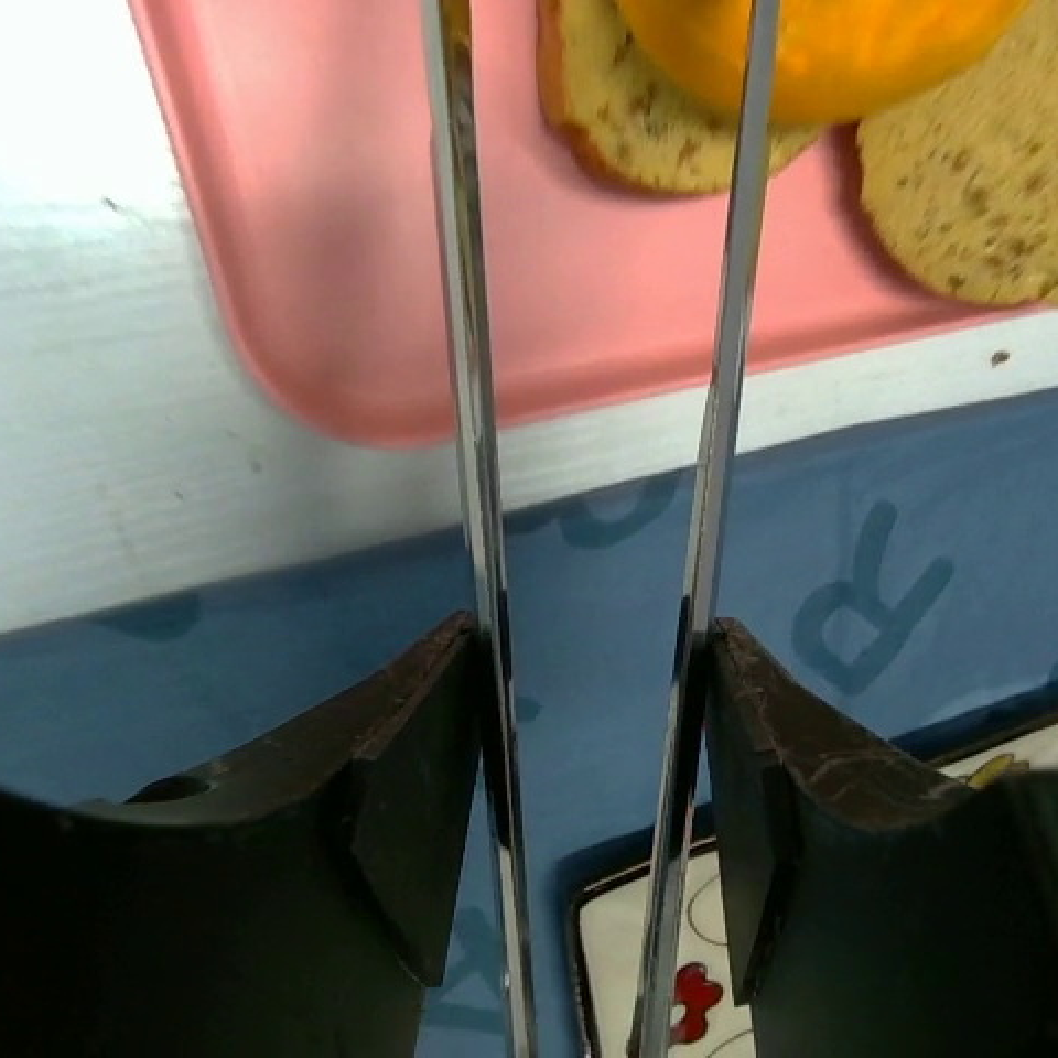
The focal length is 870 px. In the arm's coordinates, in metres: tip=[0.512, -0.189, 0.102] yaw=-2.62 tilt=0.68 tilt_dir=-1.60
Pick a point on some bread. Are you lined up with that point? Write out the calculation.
Bread: pixel (1034, 177)
Where the gripper would land if lowered straight down: (483, 511)
Error right in the picture: about 0.127 m
Error up in the picture: about 0.079 m
Picture right, in the arm's axes = (cos(yaw), sin(yaw)) = (cos(-2.62), sin(-2.62)) = (-0.867, -0.498)
Picture up, in the arm's axes = (-sin(yaw), cos(yaw)) = (0.498, -0.867)
Move = error right * picture right + error up * picture up = 0.127 * (-0.867, -0.498) + 0.079 * (0.498, -0.867) = (-0.071, -0.132) m
Goal = tip + move = (0.512, -0.189) + (-0.071, -0.132) = (0.441, -0.321) m
Length of the move = sqrt((-0.071)^2 + (-0.132)^2) = 0.150 m
Lined up (within 0.02 m)? 0.150 >= 0.02, so no
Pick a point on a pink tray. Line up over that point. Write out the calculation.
Pink tray: pixel (292, 98)
Where the gripper would land if lowered straight down: (483, 511)
Error right in the picture: about -0.035 m
Error up in the picture: about 0.093 m
Picture right, in the arm's axes = (cos(yaw), sin(yaw)) = (cos(-2.62), sin(-2.62)) = (-0.867, -0.498)
Picture up, in the arm's axes = (-sin(yaw), cos(yaw)) = (0.498, -0.867)
Move = error right * picture right + error up * picture up = -0.035 * (-0.867, -0.498) + 0.093 * (0.498, -0.867) = (0.077, -0.063) m
Goal = tip + move = (0.512, -0.189) + (0.077, -0.063) = (0.589, -0.252) m
Length of the move = sqrt(0.077^2 + (-0.063)^2) = 0.099 m
Already lined up (within 0.02 m)? 0.099 >= 0.02, so no
